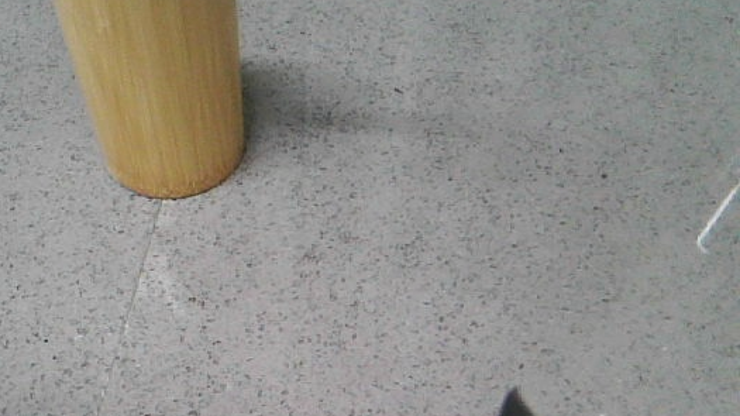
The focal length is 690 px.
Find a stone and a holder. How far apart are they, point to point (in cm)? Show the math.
Stone: at (127, 316), depth: about 33.6 cm
Holder: at (147, 69), depth: about 30.2 cm
Difference in the image plane: about 11.0 cm
Depth difference = 33.6 - 30.2 = 3.4 cm
Distance = sqrt(difference in the image plane^2 + depth difference^2) = sqrt(11.0^2 + 3.4^2) = 11.5 cm
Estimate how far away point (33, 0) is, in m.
0.475
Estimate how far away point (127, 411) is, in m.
0.310
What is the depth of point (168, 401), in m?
0.312
